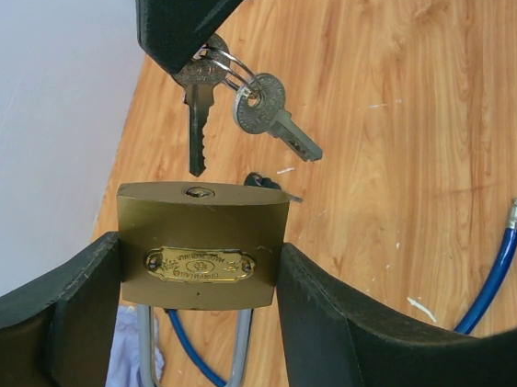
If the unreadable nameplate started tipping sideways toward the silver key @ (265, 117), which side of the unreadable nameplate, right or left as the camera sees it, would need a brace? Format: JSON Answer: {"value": "right"}
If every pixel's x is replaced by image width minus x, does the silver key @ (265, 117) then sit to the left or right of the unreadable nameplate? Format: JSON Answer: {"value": "left"}
